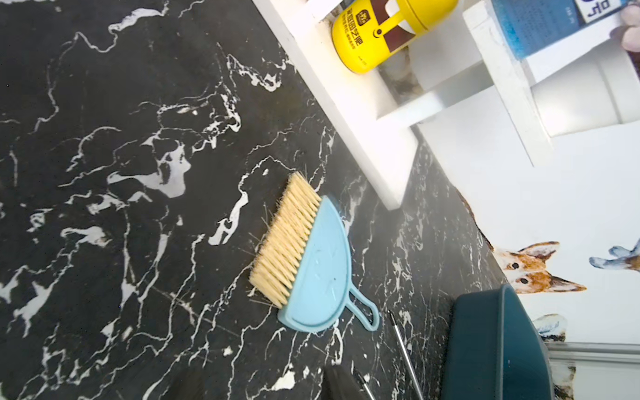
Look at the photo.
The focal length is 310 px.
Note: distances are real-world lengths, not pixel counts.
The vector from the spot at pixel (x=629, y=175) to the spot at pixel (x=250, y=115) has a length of 63.6 cm.
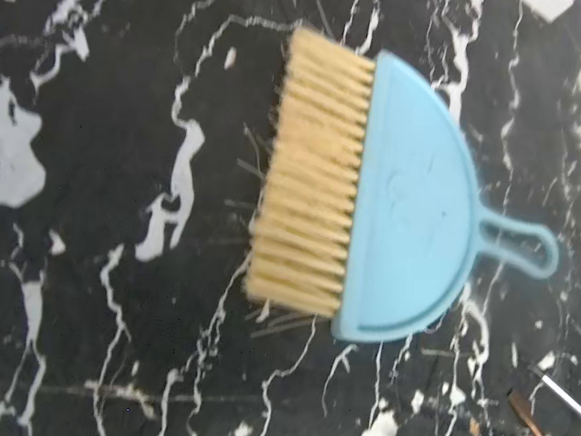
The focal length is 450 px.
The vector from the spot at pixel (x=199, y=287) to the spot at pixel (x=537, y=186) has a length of 18.4 cm.
